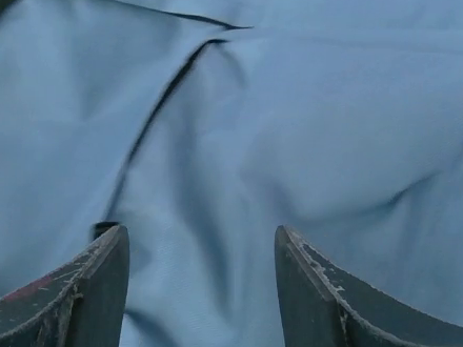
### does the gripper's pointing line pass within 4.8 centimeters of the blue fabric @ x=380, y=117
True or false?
False.

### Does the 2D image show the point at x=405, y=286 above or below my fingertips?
Below.

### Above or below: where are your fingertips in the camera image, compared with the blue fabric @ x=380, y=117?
Below.

